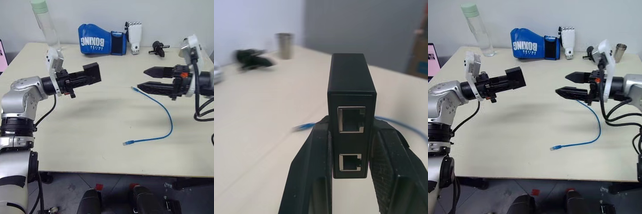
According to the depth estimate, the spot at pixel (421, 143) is 0.345 meters from the camera.
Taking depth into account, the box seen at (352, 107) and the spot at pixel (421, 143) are 0.341 meters apart.
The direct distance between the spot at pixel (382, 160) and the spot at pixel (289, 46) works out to 0.745 meters.
